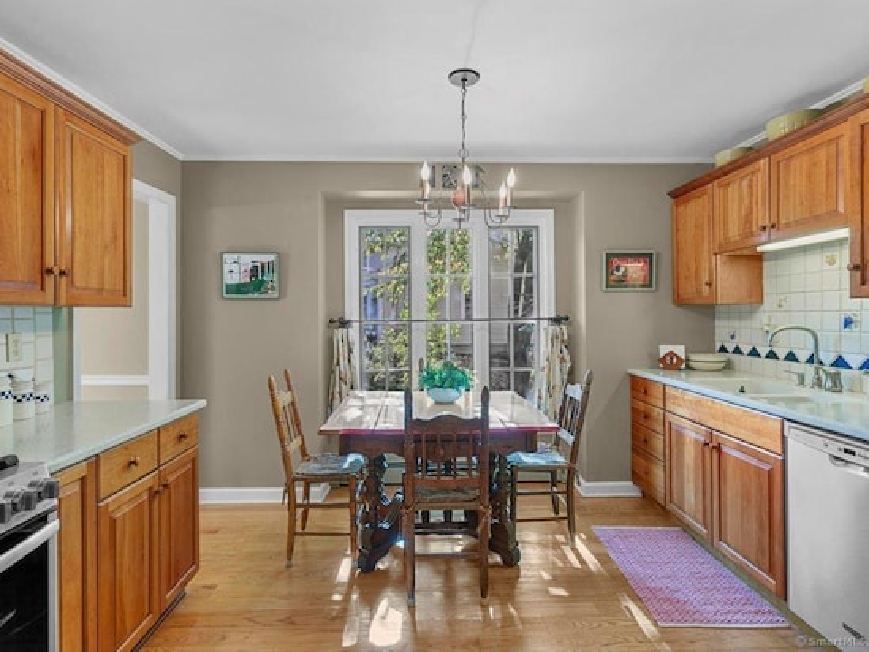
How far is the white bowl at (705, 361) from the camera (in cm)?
371.1
